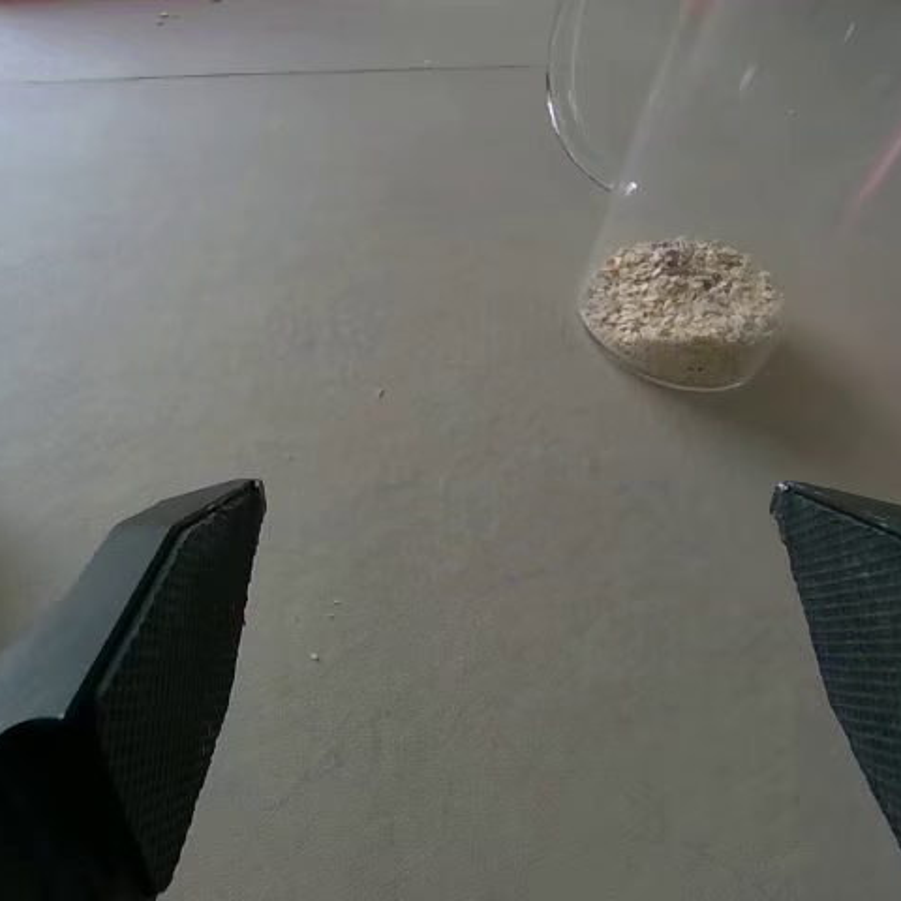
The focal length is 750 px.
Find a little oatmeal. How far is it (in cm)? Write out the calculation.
Location: (678, 306)
Endpoints: (584, 287), (776, 335)
Span in pixels = √((776 − 584)² + (335 − 287)²) = 198 px
Real span ≈ 5.9 cm
Depth = focal length × real span / span in pixels = 750 × 5.9 / 198 = 22.3 cm
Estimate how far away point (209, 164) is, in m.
0.245
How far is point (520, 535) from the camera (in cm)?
17.2
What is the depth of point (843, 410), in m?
0.215
